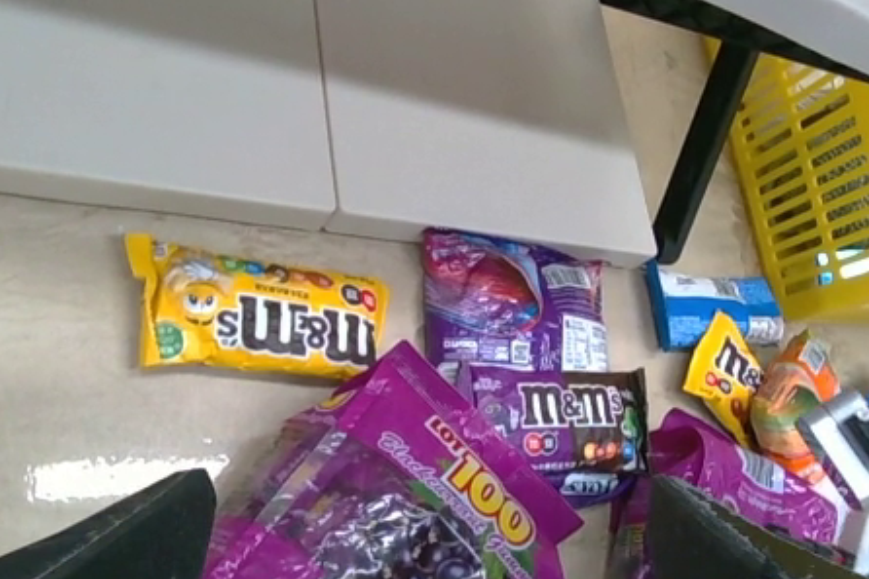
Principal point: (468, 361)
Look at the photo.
What is the position of the blue packet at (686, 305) relative to the gripper's fingertip point, as x, y, z in cm with camera axes x right, y up, z backward?
15.7, 6.3, -37.0

